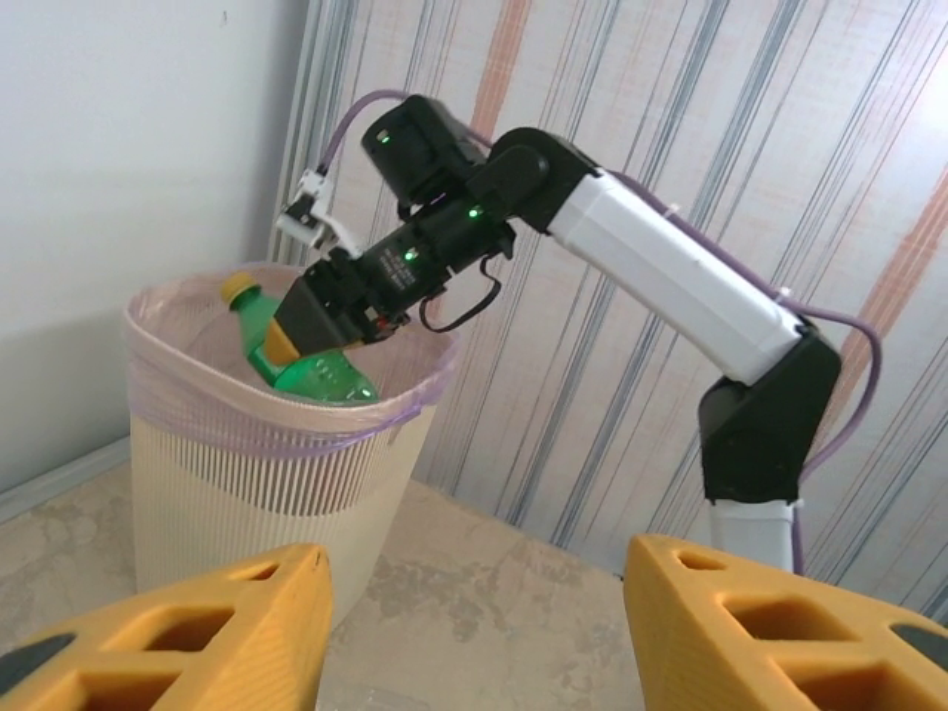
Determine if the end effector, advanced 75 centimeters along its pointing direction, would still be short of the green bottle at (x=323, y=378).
No.
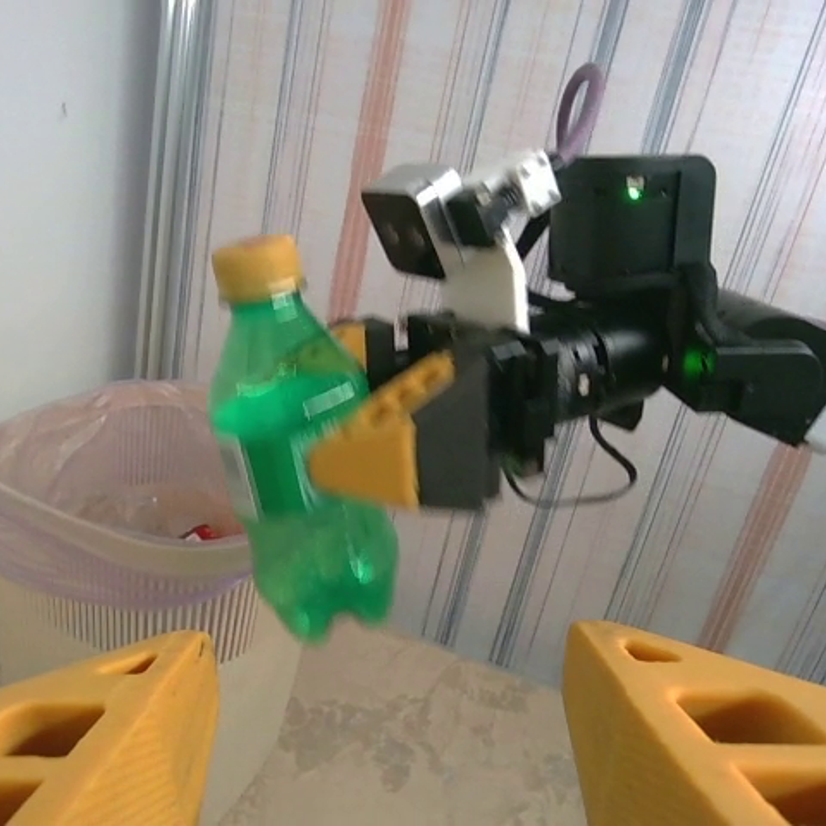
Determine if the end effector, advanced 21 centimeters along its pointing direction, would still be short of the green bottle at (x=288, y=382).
No.
